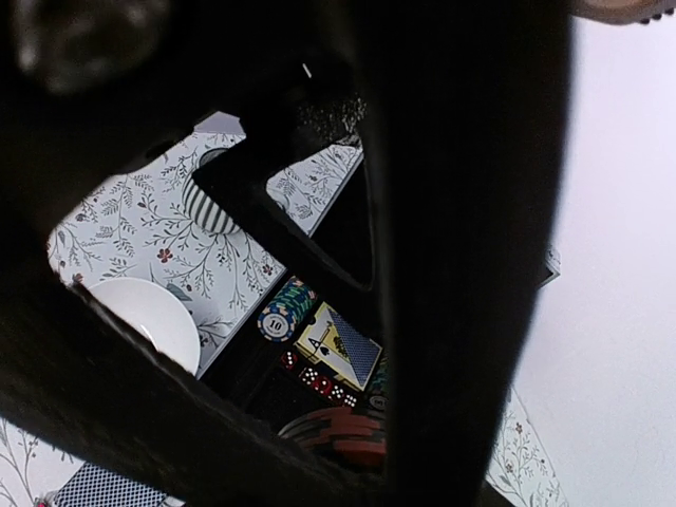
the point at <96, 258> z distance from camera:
32.8 centimetres
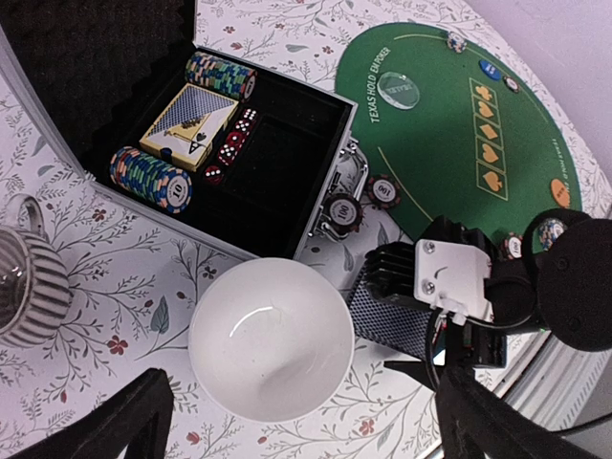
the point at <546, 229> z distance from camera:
36.5 centimetres
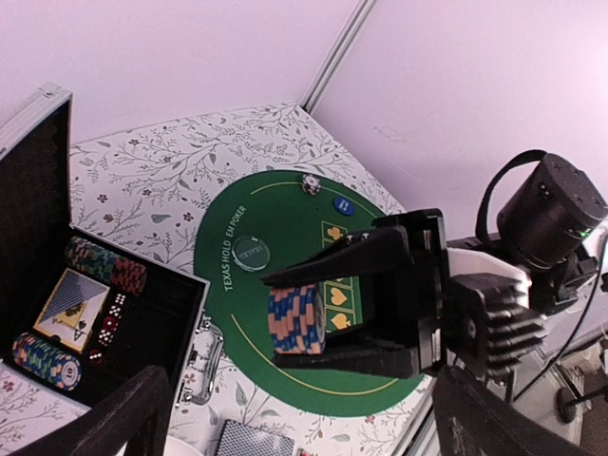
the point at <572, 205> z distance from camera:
13.8 centimetres
